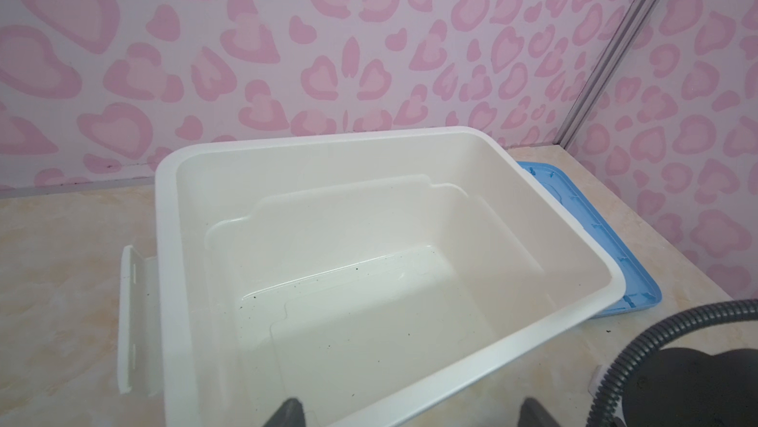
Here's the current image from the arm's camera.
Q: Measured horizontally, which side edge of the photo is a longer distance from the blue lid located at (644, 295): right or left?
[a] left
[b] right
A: [a]
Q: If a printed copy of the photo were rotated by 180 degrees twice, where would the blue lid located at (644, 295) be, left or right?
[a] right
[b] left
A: [a]
